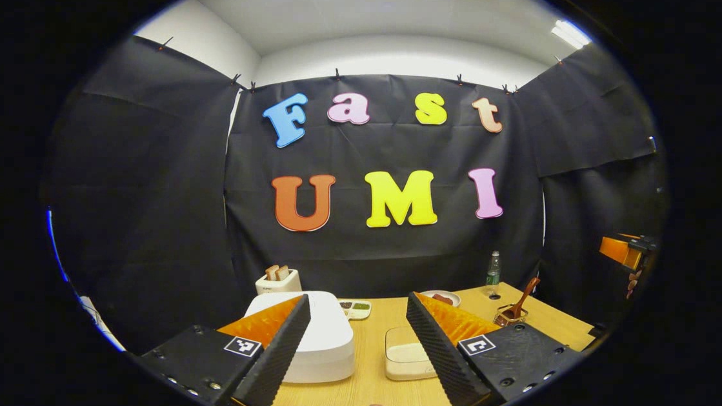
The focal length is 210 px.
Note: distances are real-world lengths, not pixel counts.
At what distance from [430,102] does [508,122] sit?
0.476 metres

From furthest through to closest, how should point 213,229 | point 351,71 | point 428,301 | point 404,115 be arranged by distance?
point 351,71 > point 404,115 > point 213,229 > point 428,301

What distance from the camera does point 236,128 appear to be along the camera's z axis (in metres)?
0.920

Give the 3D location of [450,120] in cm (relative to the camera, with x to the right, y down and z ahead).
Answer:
(46.2, -49.4, 92.8)

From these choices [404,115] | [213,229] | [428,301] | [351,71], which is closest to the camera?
[428,301]

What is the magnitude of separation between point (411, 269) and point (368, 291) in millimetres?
233

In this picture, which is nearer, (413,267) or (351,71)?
(413,267)

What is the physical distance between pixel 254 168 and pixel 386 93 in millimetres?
803

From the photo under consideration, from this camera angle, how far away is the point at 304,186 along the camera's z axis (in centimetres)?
91.4

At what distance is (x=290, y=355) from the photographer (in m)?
0.079

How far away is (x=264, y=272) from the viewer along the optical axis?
0.871 meters

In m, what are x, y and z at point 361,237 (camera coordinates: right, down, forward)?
(0.003, 0.174, 0.896)

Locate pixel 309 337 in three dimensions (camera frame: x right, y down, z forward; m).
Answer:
(-0.090, 0.262, 0.275)

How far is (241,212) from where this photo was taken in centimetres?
87.6

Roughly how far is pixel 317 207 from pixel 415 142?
57.5 centimetres

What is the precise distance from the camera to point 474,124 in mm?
902

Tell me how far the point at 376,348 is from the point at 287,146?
98.9 centimetres

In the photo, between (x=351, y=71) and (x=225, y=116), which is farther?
(x=351, y=71)

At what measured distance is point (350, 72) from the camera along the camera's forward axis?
42.09 inches

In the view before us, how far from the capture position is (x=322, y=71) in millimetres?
1152

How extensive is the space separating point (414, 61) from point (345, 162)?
3.156 feet

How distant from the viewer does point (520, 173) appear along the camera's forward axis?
81.8cm
